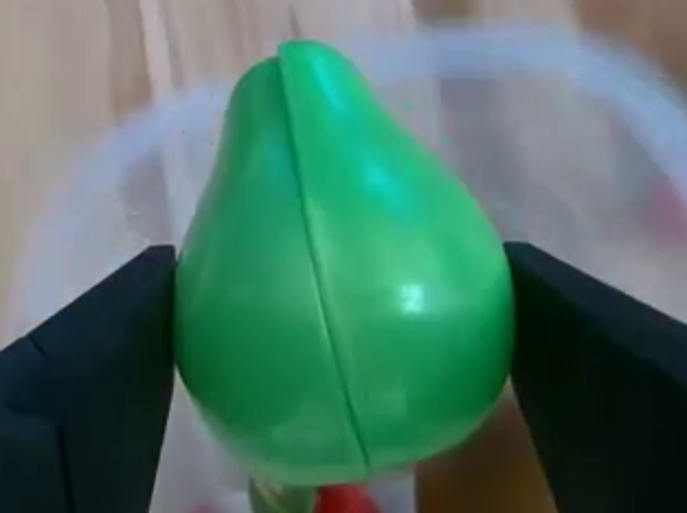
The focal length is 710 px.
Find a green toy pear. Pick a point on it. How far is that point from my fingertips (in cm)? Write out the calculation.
Where the fingertips would meet: at (345, 278), depth ~ 10.9 cm
Green toy pear: at (345, 305), depth ~ 8.4 cm
Forward = object depth - fingertip depth = 8.4 - 10.9 = -2.5 cm
Right of the fingertips ~ -0.2 cm
Down from the fingertips ~ -0.1 cm
Straight-line distance = sqrt(forward**2 + right**2 + down**2) = sqrt((-2.5)**2 + (-0.2)**2 + (-0.1)**2) = 2.5 cm
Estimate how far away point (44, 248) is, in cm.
22.7
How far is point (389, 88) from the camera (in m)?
0.213
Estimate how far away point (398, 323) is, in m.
0.084
